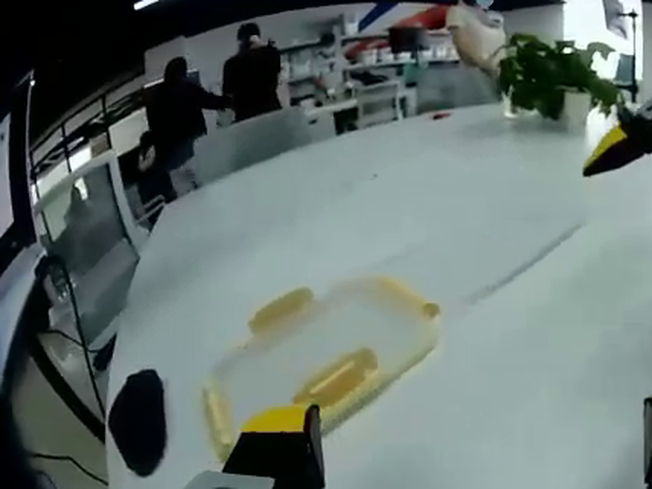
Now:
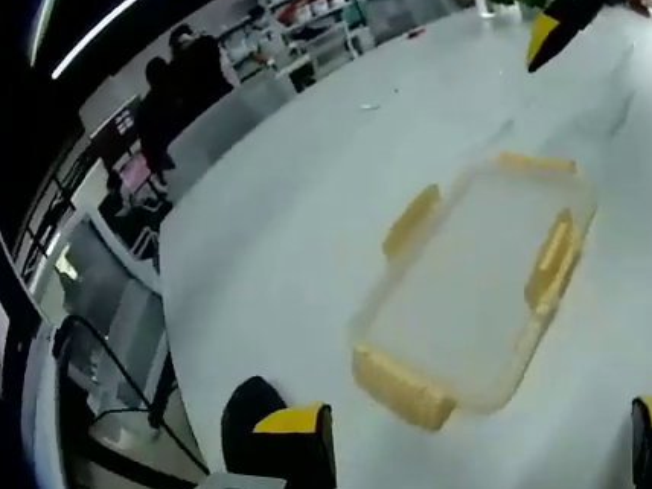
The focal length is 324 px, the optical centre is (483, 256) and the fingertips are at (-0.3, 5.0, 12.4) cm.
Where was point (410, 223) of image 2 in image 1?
[279, 312]
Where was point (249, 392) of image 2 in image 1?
[141, 381]
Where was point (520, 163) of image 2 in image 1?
[391, 292]
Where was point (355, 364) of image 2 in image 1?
[204, 397]
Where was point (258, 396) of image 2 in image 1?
[146, 387]
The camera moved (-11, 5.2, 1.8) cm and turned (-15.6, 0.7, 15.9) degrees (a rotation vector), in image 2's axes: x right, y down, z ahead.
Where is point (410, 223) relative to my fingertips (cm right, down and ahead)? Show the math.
Match in image 1: (279, 312)
Lens distortion: too large to triangulate
Depth ≈ 20.8 cm
Right of the camera = (x − centre x) × depth / focal length = (410 − 483) × 20.8 / 324 = -4.7 cm
Down from the camera = (y − centre y) × depth / focal length = (223 − 256) × 20.8 / 324 = -2.1 cm
Offset = (right, down, depth) − fingertips = (-4.7, -2.1, 20.8) − (-0.3, 5.0, 12.4) = (-4.4, -7.1, 8.4) cm
If I closed now, would that point be between the fingertips? no
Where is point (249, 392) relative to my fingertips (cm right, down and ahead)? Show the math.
Match in image 1: (141, 381)
Lens distortion: too large to triangulate
Depth ≈ 16.0 cm
Right of the camera ≈ -15.6 cm
Down from the camera ≈ 9.1 cm
Offset = (right, down, depth) − fingertips = (-15.6, 9.1, 16.0) − (-0.3, 5.0, 12.4) = (-15.3, 4.1, 3.6) cm
If I closed now, would that point be between the fingertips? no
